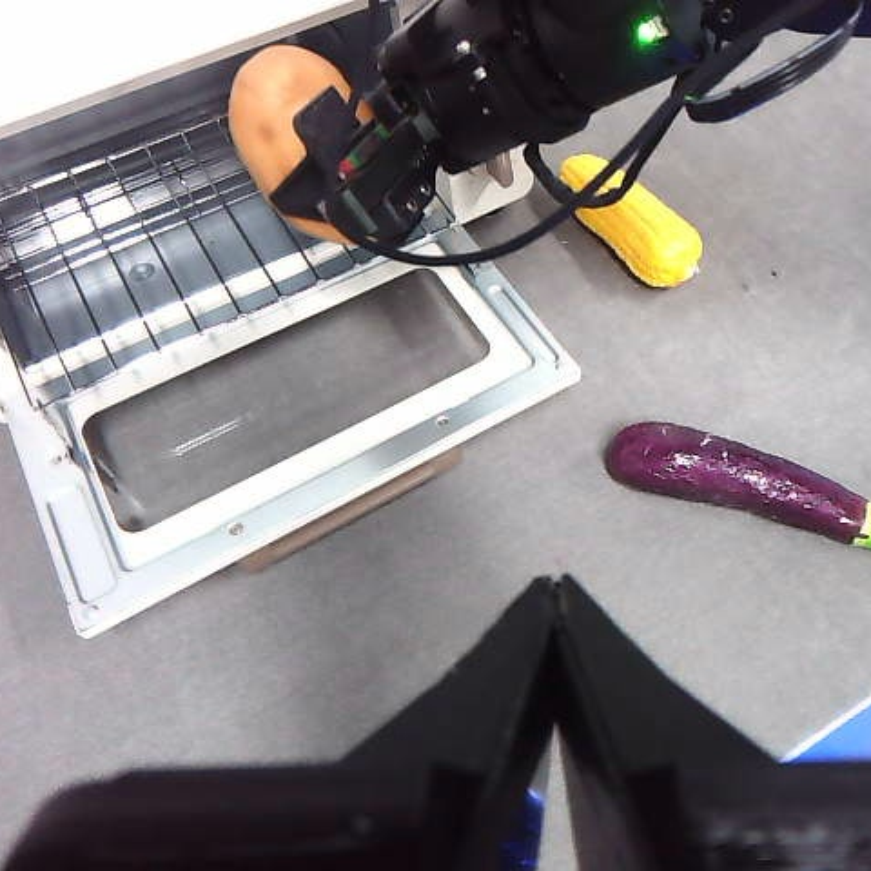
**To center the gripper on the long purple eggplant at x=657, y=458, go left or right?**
right

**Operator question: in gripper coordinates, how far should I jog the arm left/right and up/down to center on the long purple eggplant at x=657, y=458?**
right by 0.059 m and down by 0.104 m

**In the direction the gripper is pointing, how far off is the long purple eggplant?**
~0.327 m

